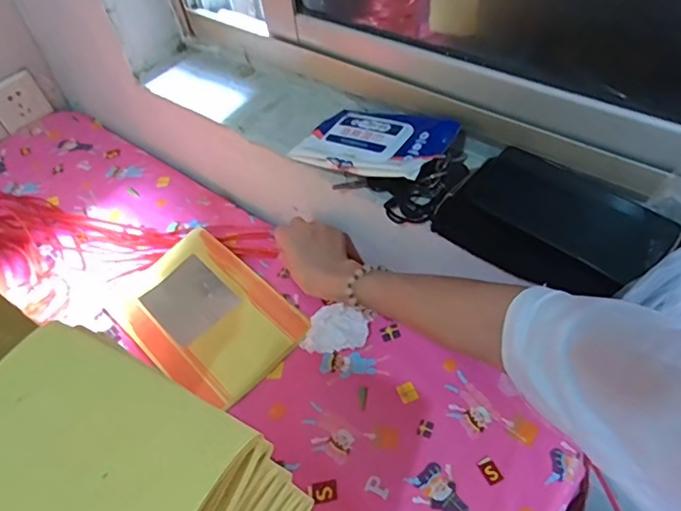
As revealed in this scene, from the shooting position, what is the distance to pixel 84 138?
0.88 meters

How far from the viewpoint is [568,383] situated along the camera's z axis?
33.4 centimetres

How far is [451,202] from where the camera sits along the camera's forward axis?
0.48 m

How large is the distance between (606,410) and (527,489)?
0.20 m

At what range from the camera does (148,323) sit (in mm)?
631

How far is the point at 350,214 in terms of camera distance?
0.59m

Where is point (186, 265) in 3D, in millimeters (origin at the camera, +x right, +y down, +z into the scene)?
(-201, 13, 676)

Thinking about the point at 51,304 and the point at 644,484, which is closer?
the point at 644,484

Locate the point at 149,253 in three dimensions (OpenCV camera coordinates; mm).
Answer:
(-257, -2, 699)

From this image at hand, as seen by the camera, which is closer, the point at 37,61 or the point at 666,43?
the point at 666,43

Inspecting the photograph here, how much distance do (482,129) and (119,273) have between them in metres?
0.49

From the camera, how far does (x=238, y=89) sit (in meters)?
0.69

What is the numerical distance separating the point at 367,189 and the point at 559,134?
7.52 inches

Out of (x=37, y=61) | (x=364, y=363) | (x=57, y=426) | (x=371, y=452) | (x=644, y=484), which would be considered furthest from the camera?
(x=37, y=61)

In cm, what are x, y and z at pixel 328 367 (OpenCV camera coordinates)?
(-1.3, 12.2, 56.6)

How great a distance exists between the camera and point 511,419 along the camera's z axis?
503 mm

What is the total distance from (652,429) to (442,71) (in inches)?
14.73

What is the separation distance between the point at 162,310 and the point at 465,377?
1.211 feet

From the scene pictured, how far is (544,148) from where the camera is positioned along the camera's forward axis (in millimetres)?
488

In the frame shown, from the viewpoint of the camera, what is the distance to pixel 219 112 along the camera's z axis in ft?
2.19

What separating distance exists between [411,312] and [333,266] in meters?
0.12

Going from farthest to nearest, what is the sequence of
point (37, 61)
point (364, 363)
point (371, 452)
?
point (37, 61), point (364, 363), point (371, 452)

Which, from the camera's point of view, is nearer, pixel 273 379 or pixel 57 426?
pixel 57 426
